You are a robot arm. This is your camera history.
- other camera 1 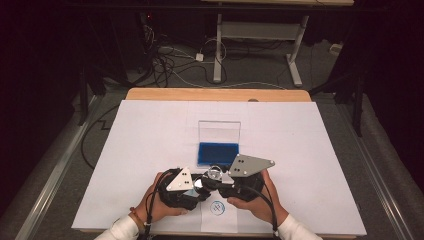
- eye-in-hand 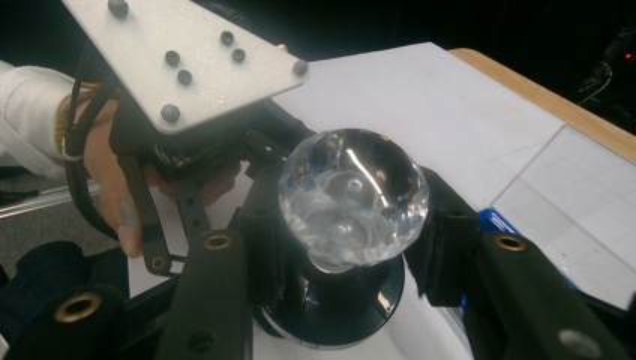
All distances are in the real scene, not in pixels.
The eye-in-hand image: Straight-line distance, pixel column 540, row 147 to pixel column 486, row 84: 141 mm.
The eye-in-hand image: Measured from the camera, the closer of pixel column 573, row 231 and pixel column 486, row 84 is pixel column 573, row 231.
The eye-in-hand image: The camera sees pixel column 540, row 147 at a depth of 365 mm.
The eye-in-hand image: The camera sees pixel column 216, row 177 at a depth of 188 mm.
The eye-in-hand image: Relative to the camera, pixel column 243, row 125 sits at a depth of 159 mm.
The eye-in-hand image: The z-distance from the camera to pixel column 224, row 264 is 64 mm.
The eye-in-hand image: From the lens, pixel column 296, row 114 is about 385 mm away.
